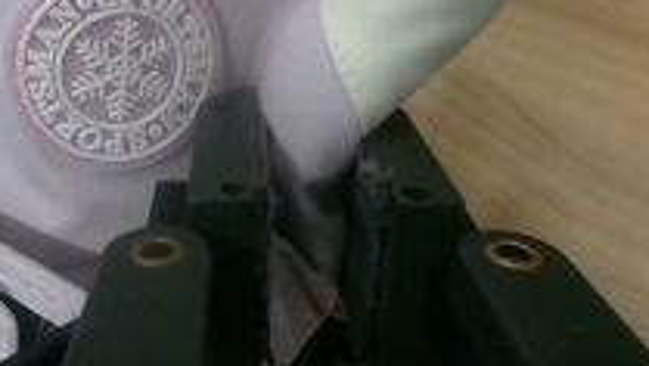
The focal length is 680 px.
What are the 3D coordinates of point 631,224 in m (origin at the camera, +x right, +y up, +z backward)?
(0.094, -0.012, -0.228)

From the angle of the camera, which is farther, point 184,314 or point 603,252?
point 603,252

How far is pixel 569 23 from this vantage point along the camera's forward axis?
26.1 cm

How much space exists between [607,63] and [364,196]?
0.196 meters

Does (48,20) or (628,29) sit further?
(628,29)

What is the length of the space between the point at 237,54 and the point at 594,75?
0.193 meters

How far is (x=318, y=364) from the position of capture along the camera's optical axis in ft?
0.336

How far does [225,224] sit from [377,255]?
18mm

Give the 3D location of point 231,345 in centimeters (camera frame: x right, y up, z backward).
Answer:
(-1.1, -1.9, -7.9)

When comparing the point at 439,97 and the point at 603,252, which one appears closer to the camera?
the point at 603,252

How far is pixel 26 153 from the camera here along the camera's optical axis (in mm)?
87

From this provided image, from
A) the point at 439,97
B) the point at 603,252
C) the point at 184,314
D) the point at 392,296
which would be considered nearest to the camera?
the point at 184,314

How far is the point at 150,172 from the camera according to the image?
0.305 feet

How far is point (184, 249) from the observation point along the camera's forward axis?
0.069 meters

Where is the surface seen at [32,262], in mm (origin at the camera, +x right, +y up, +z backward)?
(-38, -10, -84)

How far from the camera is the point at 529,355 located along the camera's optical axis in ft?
0.200

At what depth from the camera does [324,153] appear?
9.4cm

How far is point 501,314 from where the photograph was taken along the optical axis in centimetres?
6.6

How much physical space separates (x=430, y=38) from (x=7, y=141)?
0.058 m

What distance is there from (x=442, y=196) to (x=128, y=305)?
38mm

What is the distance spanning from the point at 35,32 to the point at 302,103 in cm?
3.7

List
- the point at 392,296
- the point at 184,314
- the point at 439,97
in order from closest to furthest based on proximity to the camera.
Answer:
the point at 184,314 → the point at 392,296 → the point at 439,97

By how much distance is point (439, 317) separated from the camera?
3.20 inches
